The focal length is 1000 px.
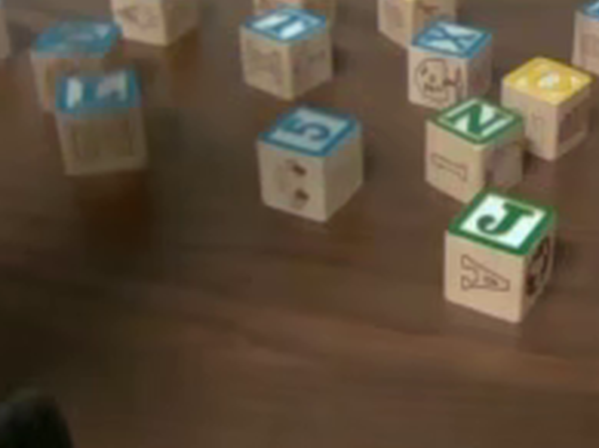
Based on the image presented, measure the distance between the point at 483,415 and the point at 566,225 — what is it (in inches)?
4.05

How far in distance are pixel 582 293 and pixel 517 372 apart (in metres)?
0.047

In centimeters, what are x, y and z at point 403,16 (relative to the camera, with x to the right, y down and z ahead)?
(5.2, -10.4, 50.0)

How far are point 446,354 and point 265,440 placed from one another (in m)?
0.064

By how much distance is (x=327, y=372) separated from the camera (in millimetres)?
337

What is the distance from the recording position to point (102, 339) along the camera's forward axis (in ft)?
1.182

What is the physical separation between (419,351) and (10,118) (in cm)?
23.1

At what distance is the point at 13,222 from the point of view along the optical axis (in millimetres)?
416

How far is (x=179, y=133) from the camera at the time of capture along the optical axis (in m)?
0.457

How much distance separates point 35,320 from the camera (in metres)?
0.371

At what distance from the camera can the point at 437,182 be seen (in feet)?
1.342

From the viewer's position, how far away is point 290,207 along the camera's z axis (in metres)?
0.404

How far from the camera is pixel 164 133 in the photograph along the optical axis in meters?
0.457

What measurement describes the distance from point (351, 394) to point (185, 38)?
258 millimetres

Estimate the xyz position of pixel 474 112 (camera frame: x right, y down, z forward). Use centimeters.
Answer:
(7.0, -4.5, 39.8)

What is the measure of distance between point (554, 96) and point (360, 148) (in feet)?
0.277

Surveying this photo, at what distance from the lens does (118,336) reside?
0.361m

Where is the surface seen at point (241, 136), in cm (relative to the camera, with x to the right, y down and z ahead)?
(-2.3, -3.8, 45.1)
